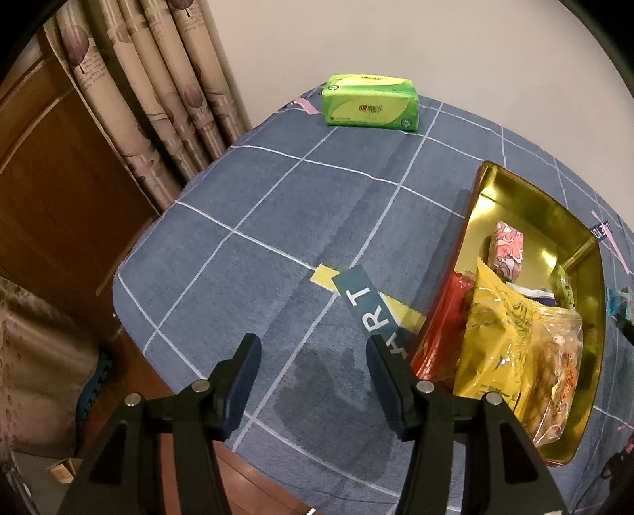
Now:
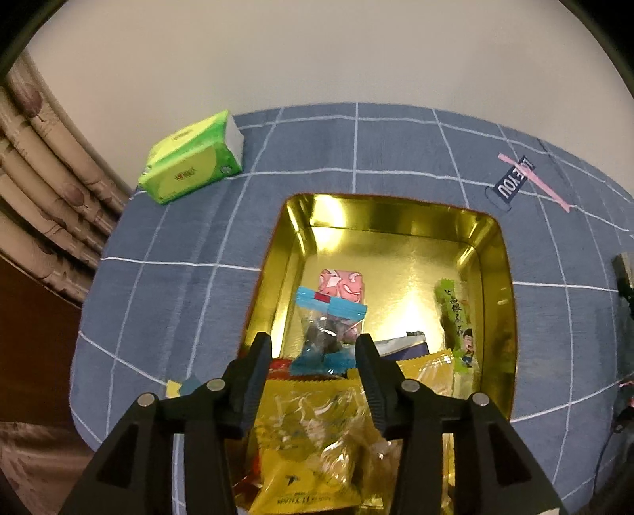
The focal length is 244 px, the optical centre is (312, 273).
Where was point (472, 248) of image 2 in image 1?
[574, 259]
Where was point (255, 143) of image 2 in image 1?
[423, 118]
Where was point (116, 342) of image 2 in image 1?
[242, 217]
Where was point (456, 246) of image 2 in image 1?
[565, 253]
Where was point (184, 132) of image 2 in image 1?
[373, 77]
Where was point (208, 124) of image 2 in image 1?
[399, 81]
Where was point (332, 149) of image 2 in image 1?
[488, 151]
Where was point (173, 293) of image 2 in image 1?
[344, 191]
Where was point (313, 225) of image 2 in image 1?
[481, 194]
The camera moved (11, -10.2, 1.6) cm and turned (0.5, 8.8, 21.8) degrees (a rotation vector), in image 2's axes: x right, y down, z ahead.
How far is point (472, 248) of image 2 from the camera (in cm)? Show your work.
In image 1: (574, 259)
Lens distortion: too large to triangulate
Depth: about 19.0 cm
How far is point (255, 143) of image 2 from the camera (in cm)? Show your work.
In image 1: (423, 118)
Lens distortion: too large to triangulate
Depth: about 30.9 cm
